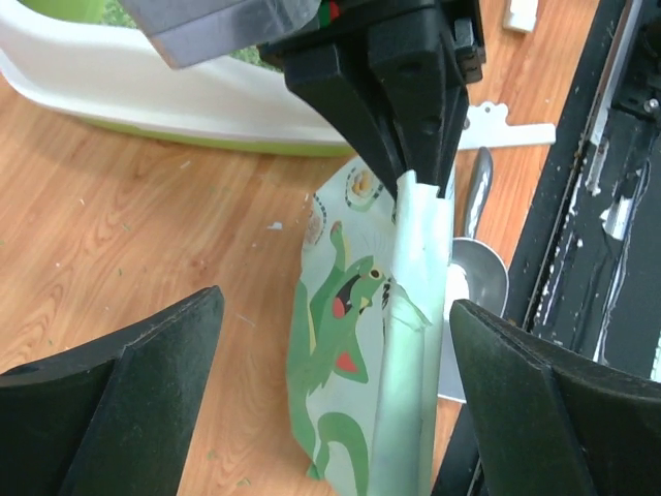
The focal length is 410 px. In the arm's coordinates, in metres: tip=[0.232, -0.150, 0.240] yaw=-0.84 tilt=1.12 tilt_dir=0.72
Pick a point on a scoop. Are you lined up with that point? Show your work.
Scoop: pixel (478, 279)
Where the gripper would land, going straight down: (333, 333)
Offset right in the image ≈ 0.133 m
Offset up in the image ≈ 0.051 m
Image right, in the arm's axes = (cos(yaw), sin(yaw)) = (cos(-0.84), sin(-0.84)) = (0.667, -0.745)
Image up, in the arm's axes = (-sin(yaw), cos(yaw)) = (0.745, 0.667)
Move = offset right × image right + offset up × image up = 0.133 × (0.667, -0.745) + 0.051 × (0.745, 0.667) = (0.127, -0.065) m
Target = tip + move = (0.232, -0.150) + (0.127, -0.065) = (0.359, -0.215) m
Distance to move = √(0.127² + (-0.065)²) = 0.143 m
Lined up (within 0.02 m)? 0.143 ≥ 0.02, so no
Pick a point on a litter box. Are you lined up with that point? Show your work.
Litter box: pixel (86, 69)
Where the gripper would land, going straight down: (333, 333)
Offset right in the image ≈ -0.186 m
Offset up in the image ≈ 0.177 m
Image right, in the arm's axes = (cos(yaw), sin(yaw)) = (cos(-0.84), sin(-0.84)) = (0.667, -0.745)
Image up, in the arm's axes = (-sin(yaw), cos(yaw)) = (0.745, 0.667)
Move = offset right × image right + offset up × image up = -0.186 × (0.667, -0.745) + 0.177 × (0.745, 0.667) = (0.008, 0.257) m
Target = tip + move = (0.232, -0.150) + (0.008, 0.257) = (0.240, 0.107) m
Distance to move = √(0.008² + 0.257²) = 0.257 m
Lined up (within 0.02 m)? 0.257 ≥ 0.02, so no
